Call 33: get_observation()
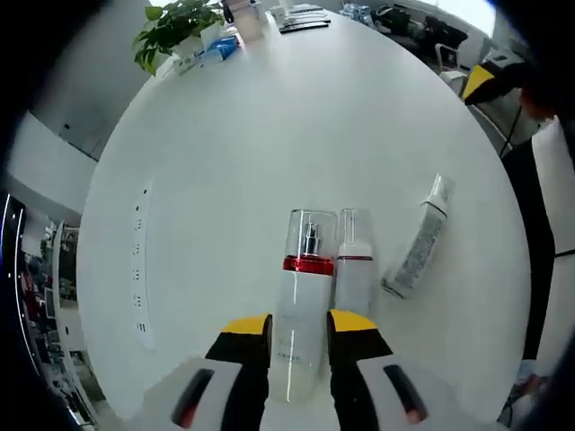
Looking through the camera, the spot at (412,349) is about 12.5 centimeters away.
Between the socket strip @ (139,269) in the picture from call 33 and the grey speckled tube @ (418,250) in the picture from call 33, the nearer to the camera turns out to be the grey speckled tube.
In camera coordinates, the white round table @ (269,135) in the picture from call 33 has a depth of 21.4 centimeters.
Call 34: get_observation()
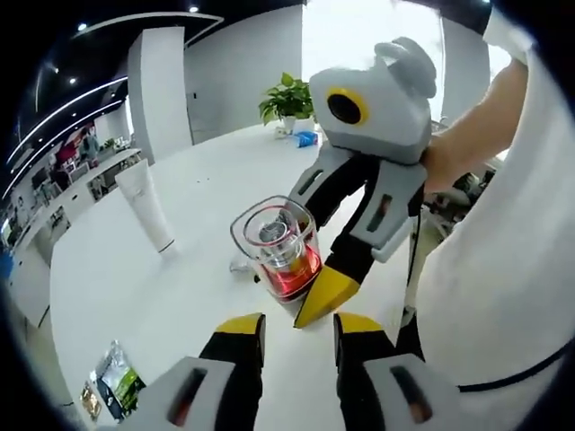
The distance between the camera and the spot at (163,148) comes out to 195.3 centimeters.
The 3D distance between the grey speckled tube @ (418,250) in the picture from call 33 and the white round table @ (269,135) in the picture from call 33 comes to 20.3 centimeters.
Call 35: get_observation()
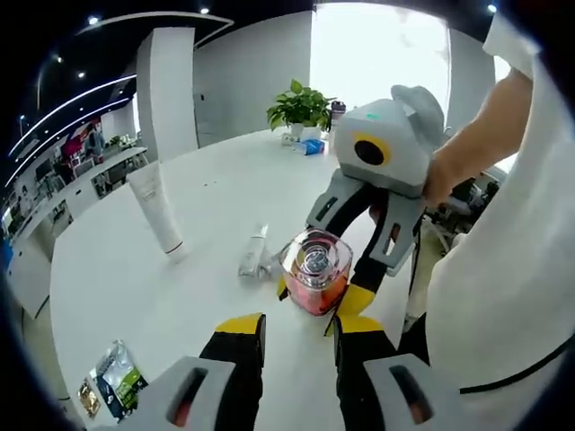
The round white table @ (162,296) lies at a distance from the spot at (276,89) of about 274.1 centimeters.
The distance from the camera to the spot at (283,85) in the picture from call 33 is 24.1 centimeters.
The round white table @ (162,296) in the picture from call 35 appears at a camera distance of 24.0 centimeters.
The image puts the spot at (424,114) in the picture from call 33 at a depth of 18.1 centimeters.
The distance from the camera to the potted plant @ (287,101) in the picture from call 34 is 80.7 centimeters.
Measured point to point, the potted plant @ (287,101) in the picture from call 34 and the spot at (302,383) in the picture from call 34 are 104.2 centimeters apart.
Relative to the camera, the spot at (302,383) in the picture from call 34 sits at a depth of 15.8 centimeters.
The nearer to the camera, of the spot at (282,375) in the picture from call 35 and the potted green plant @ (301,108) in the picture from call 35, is the spot at (282,375) in the picture from call 35.
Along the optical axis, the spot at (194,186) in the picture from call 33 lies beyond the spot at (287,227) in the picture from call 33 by 4.0 centimeters.
